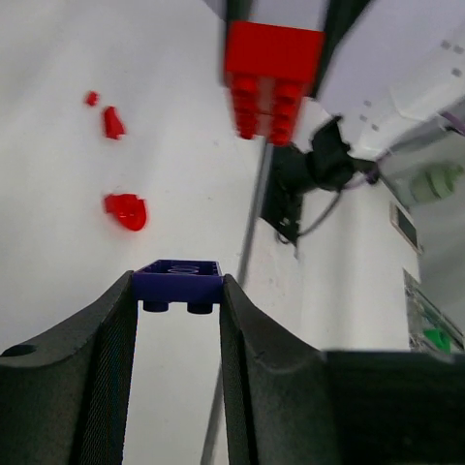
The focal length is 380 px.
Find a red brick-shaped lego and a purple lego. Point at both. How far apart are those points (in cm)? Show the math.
Red brick-shaped lego: pixel (271, 60), depth ≈ 13.3 cm
Purple lego: pixel (167, 281), depth ≈ 12.8 cm
Difference in the image plane ≈ 8.5 cm
Depth difference = 13.3 - 12.8 = 0.5 cm
Straight-line distance = √(difference in the image plane² + depth difference²) = √(8.5² + 0.5²) = 8.5 cm
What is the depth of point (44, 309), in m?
0.32
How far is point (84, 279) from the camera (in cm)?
35.6
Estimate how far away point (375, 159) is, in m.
0.51
